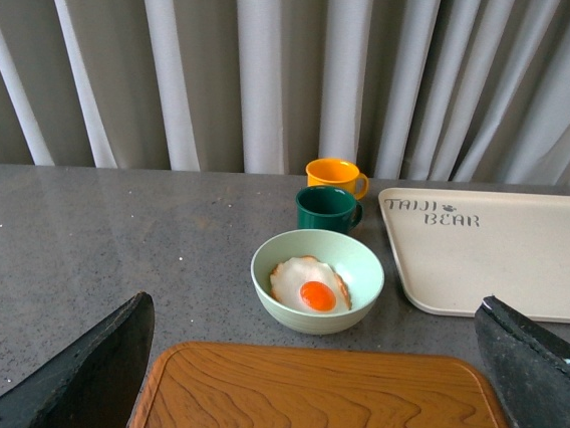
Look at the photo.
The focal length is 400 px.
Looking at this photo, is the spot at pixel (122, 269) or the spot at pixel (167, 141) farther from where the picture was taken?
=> the spot at pixel (167, 141)
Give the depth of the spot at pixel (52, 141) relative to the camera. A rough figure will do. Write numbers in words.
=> sixty-nine centimetres
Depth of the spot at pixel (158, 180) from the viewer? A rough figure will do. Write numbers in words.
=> sixty-eight centimetres
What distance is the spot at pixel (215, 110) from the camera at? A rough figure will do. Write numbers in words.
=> sixty-seven centimetres
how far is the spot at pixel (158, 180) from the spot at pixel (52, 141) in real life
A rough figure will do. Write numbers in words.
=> twenty centimetres
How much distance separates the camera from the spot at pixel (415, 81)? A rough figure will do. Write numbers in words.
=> sixty centimetres
